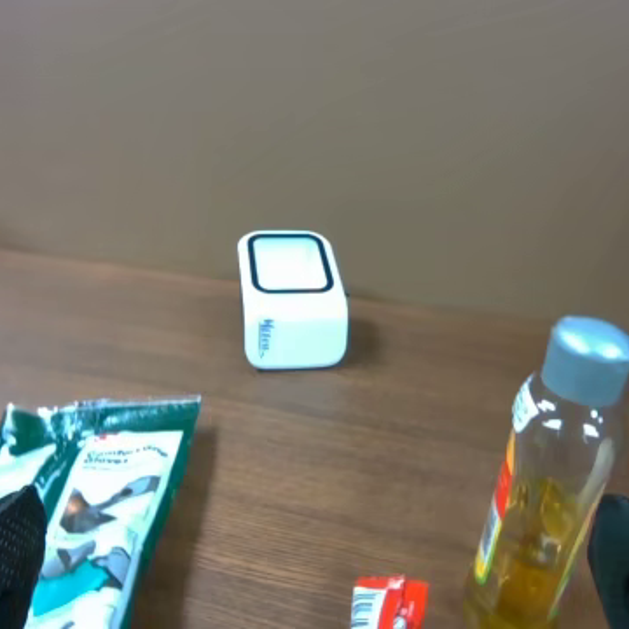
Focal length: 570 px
Q1. So is the small red packet left of the fingers, or right of them?
A1. Right

Q2. Going by the picture from the wrist, should the gripper shift up or shift down to point at the small red packet?
A2. Down

Q3. After going 3 inches forward, am I still short of the small red packet?
A3. Yes

